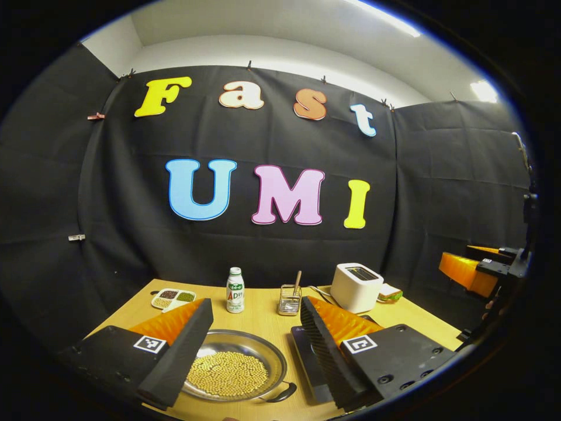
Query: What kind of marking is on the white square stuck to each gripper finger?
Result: A black-and-white square tag pattern
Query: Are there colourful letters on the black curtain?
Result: Yes, colourful letters are on the black curtain.
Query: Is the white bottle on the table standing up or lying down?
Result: The white bottle is standing upright.
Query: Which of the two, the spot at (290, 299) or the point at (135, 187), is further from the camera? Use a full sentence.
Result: Between the spot at (290, 299) and the point at (135, 187), the greater distance from the camera belongs to the point at (135, 187).
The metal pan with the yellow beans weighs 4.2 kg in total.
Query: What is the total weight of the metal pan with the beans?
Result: 4.2 kg
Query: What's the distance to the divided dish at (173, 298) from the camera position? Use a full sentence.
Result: Measured from the camera, the divided dish at (173, 298) is 55.6 centimetres away.
